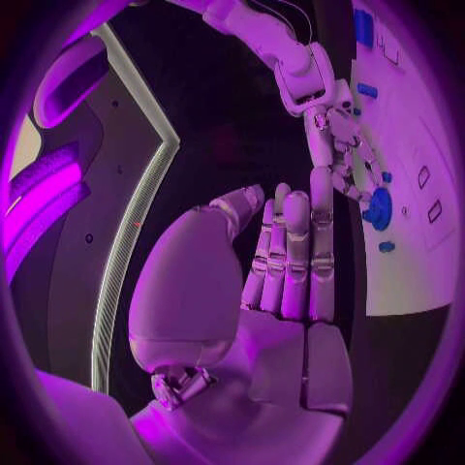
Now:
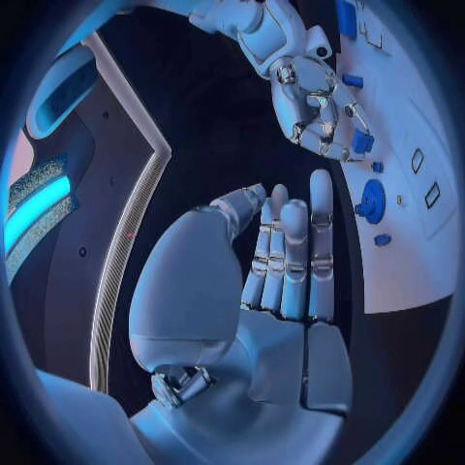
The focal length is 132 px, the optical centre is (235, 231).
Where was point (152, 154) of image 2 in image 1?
[160, 144]
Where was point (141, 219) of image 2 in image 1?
[148, 208]
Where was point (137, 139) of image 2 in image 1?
[145, 128]
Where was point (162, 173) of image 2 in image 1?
[170, 164]
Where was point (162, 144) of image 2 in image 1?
[170, 135]
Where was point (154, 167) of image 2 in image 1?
[162, 157]
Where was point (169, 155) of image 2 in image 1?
[177, 146]
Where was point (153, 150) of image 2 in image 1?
[161, 141]
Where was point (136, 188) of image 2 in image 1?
[143, 177]
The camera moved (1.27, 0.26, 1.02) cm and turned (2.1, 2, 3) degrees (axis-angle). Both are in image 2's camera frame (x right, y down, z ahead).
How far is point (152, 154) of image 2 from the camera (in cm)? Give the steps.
In image 1: (160, 144)
Lens distortion: too large to triangulate
Depth ~ 164.8 cm
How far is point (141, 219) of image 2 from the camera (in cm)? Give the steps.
In image 1: (148, 208)
Lens distortion: too large to triangulate
Depth ~ 134.2 cm
